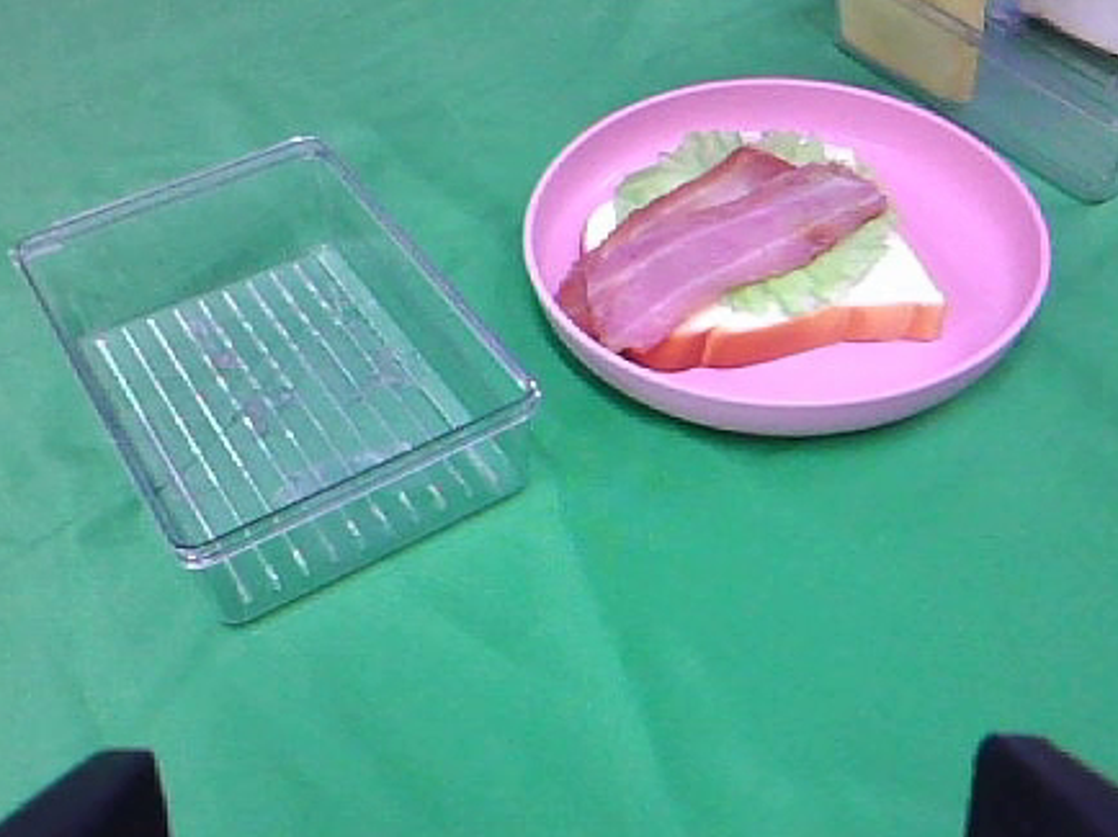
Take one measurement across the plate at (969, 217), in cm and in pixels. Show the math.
True size ≈ 20.8 cm
Edges: (526, 256), (1049, 256)
Size in the image = 1049 − 526 = 523 px
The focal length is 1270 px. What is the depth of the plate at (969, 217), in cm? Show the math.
Distance = focal length × true size / size in the image = 1270 × 20.8 / 523 = 50.5 cm
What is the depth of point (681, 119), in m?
0.58
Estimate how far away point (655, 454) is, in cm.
48.2
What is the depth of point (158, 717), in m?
0.41
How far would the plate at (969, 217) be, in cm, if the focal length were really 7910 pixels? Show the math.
Distance = focal length × true size / size in the image = 7910 × 20.8 / 523 = 314.6 cm
